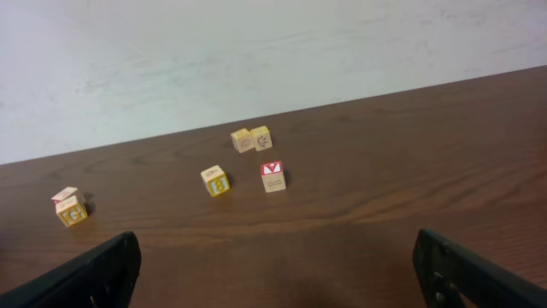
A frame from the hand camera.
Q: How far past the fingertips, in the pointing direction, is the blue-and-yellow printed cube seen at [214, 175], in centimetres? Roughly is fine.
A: around 28 cm
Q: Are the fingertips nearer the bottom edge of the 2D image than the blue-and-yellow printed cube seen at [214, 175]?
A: yes
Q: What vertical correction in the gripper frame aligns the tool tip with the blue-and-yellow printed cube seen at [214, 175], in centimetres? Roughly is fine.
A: 12 cm down
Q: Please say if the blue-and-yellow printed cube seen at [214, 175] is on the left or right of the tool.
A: left
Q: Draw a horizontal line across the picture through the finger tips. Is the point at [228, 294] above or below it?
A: below
